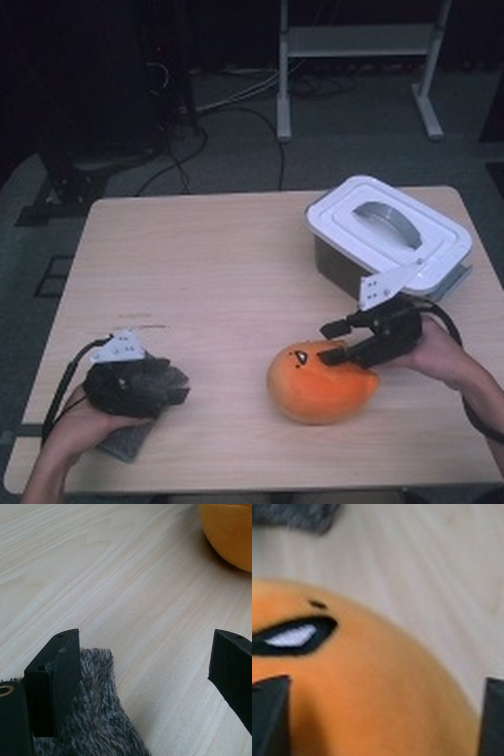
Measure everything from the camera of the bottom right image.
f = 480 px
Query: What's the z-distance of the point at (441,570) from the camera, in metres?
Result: 0.284 m
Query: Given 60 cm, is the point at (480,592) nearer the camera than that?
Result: yes
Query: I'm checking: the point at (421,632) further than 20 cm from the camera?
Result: yes
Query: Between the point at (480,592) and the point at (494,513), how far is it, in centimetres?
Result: 7.0 cm
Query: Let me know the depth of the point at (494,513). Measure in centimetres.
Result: 31.3 cm
